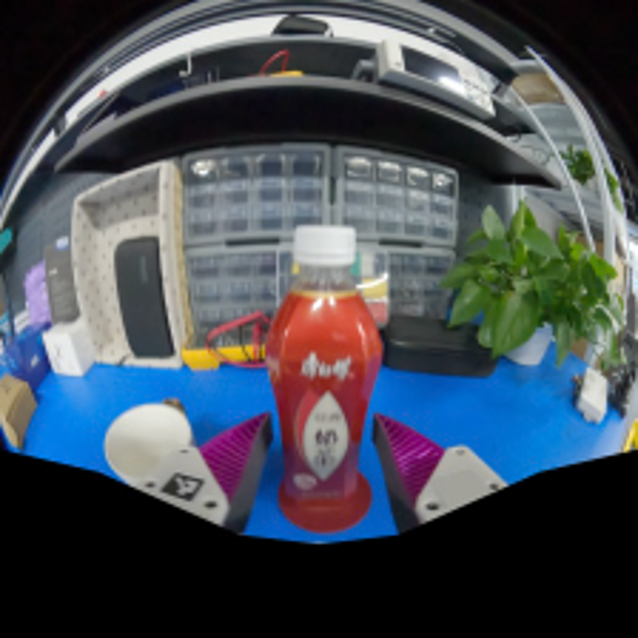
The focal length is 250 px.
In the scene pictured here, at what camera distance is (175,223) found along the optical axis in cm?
34.3

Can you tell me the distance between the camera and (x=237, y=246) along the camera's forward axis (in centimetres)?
42.3

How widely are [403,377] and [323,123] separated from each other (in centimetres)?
49.1

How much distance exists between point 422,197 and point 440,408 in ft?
1.293

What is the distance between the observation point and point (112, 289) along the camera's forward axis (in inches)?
15.04

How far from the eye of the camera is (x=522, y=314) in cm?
25.8

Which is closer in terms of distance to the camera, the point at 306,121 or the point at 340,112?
the point at 340,112

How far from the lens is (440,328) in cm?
39.2

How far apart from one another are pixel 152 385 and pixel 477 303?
1.768 feet

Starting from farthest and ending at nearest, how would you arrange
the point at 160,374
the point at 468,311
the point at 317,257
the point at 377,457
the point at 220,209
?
the point at 220,209
the point at 160,374
the point at 468,311
the point at 377,457
the point at 317,257

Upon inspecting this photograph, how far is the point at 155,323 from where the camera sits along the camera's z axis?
35.7 cm

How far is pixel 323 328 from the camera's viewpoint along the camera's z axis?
10.9cm

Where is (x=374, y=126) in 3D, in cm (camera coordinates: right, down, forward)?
(10.5, -37.1, 36.7)

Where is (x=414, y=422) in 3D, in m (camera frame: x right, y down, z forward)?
(0.121, 0.136, 0.284)

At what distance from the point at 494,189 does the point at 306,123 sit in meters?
0.638

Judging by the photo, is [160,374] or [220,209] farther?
[220,209]

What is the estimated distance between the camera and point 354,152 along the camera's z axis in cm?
38.0

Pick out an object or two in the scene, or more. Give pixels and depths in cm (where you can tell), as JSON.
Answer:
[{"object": "bright blue bench", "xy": [514, 414], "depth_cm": 26.3}, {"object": "white appliance", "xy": [434, 75]}, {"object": "red bottle", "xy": [326, 400], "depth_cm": 12.0}, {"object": "leafy green plant", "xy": [536, 277]}, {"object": "dark tray", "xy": [434, 346], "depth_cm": 35.7}]
